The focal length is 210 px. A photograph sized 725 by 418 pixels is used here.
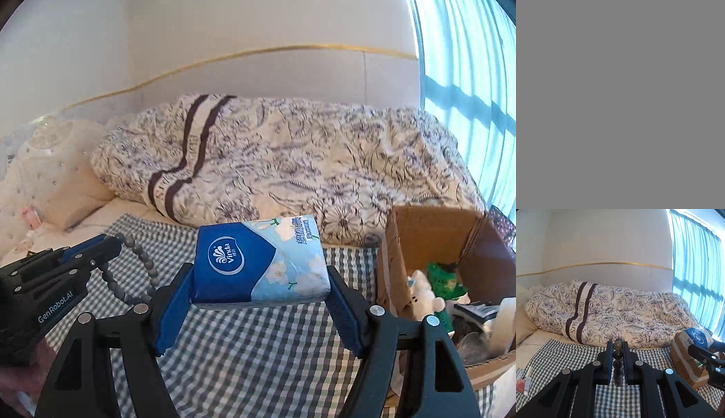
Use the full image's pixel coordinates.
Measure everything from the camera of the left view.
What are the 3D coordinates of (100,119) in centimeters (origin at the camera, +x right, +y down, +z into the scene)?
(-119.6, -69.0, 116.9)

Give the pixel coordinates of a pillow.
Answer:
(54, 174)

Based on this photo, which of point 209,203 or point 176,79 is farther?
point 176,79

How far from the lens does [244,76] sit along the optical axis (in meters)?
1.08

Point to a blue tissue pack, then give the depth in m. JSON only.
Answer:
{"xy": [256, 263], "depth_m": 0.107}

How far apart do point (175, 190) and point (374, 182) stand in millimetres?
547

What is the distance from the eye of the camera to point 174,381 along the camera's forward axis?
0.22 m

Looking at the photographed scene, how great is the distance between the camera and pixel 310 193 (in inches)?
19.05

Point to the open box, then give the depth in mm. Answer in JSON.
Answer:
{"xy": [431, 228], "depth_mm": 276}

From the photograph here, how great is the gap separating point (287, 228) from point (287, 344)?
25.5cm

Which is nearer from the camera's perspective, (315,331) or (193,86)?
(315,331)

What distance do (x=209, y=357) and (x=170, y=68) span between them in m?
1.65

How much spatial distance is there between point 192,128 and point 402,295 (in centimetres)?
84.8

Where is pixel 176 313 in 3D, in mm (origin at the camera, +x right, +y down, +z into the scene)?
(-36, 46, 81)

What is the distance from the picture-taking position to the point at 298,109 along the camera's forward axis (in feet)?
2.34

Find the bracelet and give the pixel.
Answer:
(137, 266)

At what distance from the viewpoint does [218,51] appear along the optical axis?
1.04m

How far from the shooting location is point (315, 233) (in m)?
0.12

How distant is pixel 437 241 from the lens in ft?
0.92

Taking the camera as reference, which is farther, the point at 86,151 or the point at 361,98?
the point at 86,151

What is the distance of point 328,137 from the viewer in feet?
2.02
